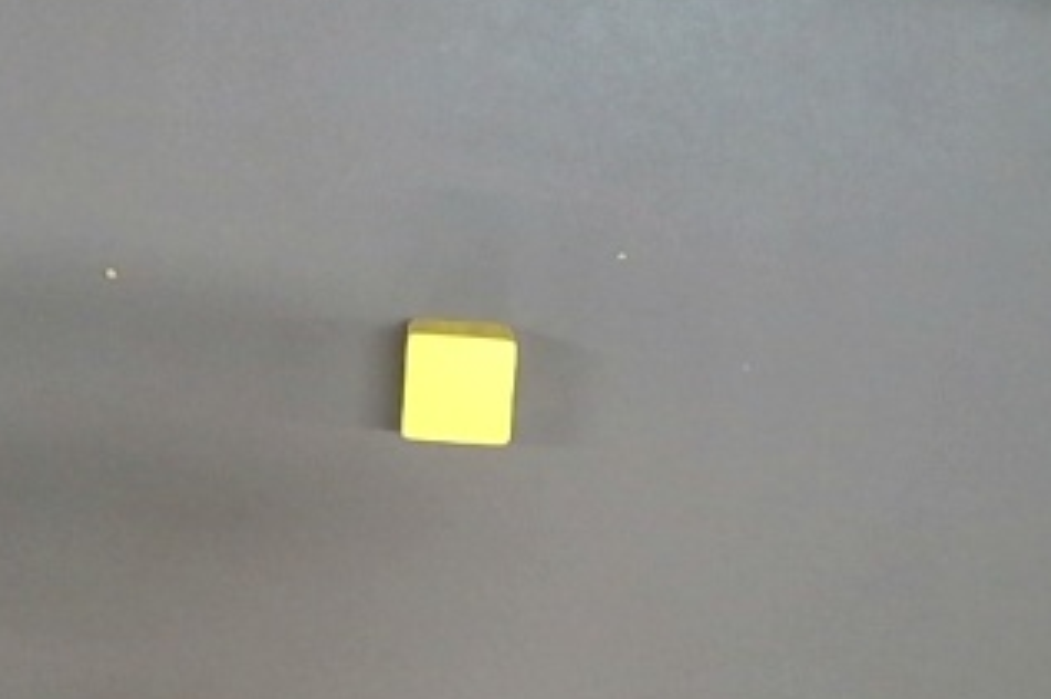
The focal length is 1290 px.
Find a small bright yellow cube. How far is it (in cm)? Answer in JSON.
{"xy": [462, 362], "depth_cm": 57.5}
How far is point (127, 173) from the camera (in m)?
0.621
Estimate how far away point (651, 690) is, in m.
0.652
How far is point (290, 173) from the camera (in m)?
0.618
